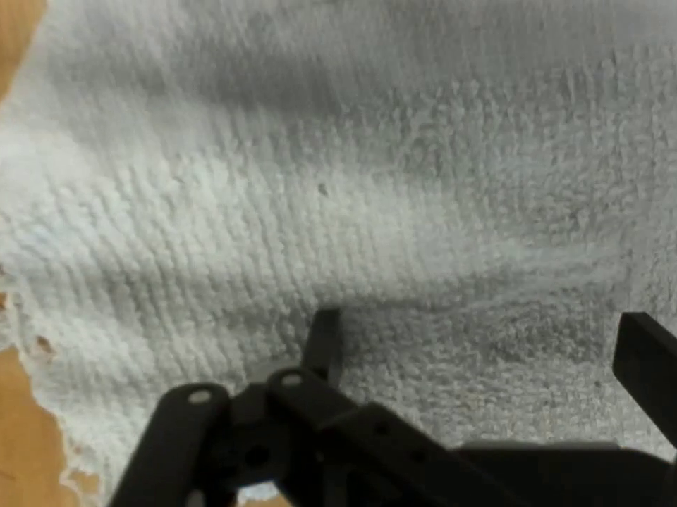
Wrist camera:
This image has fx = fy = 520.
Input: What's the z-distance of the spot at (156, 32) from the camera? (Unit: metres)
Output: 0.131 metres.
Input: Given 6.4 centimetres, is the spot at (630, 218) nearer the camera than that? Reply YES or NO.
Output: NO.
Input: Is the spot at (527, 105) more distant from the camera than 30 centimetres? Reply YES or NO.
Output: NO.
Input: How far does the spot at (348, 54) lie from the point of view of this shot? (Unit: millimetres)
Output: 132 millimetres.
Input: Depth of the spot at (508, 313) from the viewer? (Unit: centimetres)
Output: 15.6 centimetres.
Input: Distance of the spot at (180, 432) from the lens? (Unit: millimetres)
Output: 99 millimetres.
